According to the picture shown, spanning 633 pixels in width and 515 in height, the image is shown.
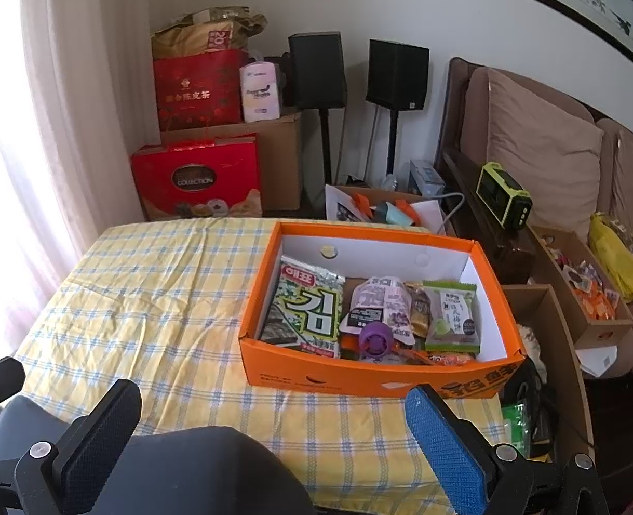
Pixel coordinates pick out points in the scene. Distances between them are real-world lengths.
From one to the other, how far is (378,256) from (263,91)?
0.606 m

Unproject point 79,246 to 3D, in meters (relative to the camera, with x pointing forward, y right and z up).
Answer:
(0.482, -0.441, 0.032)

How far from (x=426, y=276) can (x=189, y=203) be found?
2.070 feet

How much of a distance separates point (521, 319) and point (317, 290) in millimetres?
484

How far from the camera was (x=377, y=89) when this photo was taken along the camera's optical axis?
0.917 meters

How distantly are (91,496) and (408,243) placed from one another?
14.76 inches

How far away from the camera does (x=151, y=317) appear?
0.344 meters

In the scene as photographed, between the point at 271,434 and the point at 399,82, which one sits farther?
the point at 399,82

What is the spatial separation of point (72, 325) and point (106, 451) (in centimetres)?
37.3

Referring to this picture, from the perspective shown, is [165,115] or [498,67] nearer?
[165,115]

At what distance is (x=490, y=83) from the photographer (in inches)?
31.71

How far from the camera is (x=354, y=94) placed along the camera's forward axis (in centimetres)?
104.1

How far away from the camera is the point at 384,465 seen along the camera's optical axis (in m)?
0.217

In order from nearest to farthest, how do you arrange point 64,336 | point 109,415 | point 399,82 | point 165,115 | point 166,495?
point 109,415, point 166,495, point 64,336, point 165,115, point 399,82

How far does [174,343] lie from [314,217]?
0.642 meters

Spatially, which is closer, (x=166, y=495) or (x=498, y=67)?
(x=166, y=495)

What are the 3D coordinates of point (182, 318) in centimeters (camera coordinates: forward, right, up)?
(34.6, -15.6, -7.0)

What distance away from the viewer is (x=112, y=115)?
51.7 cm

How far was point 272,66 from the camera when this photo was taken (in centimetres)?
71.9

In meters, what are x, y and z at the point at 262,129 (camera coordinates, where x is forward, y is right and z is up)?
(0.768, -0.129, 0.330)

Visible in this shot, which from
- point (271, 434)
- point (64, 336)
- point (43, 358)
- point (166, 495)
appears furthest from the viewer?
point (64, 336)

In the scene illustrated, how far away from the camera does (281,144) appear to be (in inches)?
31.37

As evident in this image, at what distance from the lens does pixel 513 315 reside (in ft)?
1.821
